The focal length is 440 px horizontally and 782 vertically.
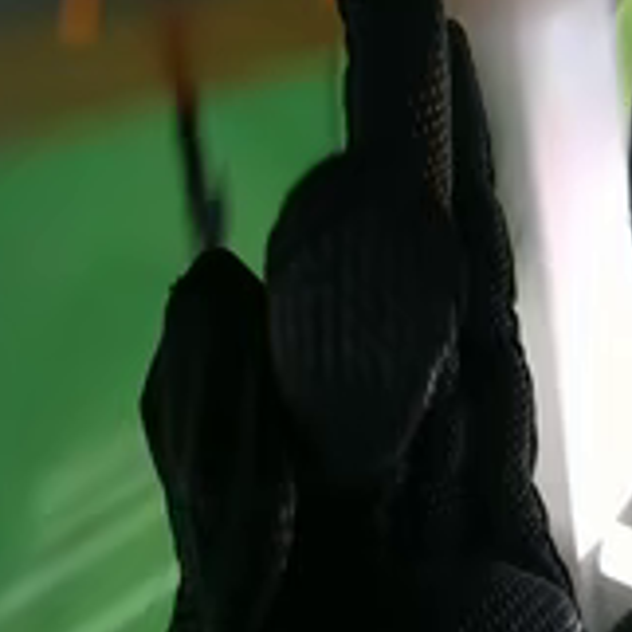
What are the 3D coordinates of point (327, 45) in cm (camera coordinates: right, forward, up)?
(1.1, 37.9, 12.9)

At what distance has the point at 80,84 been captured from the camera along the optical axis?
301 millimetres

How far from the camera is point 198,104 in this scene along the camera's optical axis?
38.8 centimetres

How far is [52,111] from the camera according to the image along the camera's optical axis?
0.316 m

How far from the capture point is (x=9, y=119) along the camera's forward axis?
0.307 metres

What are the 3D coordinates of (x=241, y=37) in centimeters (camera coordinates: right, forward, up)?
(-5.1, 32.1, 11.0)

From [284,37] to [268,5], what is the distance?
0.043 metres

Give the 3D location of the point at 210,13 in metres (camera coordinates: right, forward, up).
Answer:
(-0.064, 0.283, 0.105)

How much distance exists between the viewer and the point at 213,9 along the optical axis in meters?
0.282

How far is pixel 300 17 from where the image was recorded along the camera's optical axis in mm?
326

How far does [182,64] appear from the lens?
0.326m

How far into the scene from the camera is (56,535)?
103.0 cm

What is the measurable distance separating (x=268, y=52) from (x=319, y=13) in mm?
48

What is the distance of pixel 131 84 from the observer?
32.2 cm
